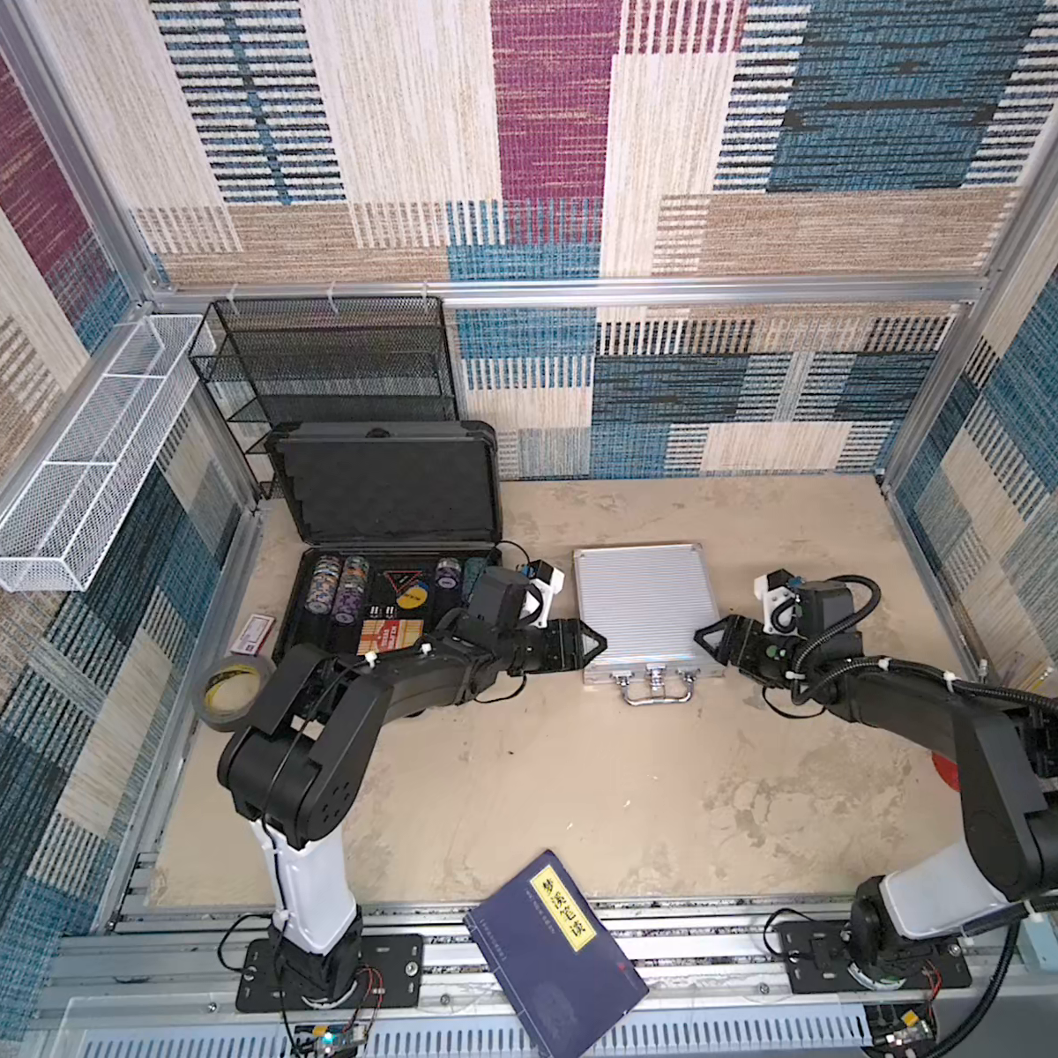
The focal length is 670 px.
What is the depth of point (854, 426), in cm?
118.4
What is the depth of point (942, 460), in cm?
111.8
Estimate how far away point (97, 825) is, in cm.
83.3
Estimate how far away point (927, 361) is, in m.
1.085
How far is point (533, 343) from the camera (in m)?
1.053
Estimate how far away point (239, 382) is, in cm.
108.8
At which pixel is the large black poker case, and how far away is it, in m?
(392, 525), 1.069 m
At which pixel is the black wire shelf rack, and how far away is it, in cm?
(263, 368), 107.6 cm
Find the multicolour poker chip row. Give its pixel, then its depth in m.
(337, 582), 1.052 m
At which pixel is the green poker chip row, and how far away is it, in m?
(474, 574), 1.054 m
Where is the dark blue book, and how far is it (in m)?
(552, 959), 0.756 m
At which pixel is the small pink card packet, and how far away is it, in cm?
(255, 630), 102.7 cm
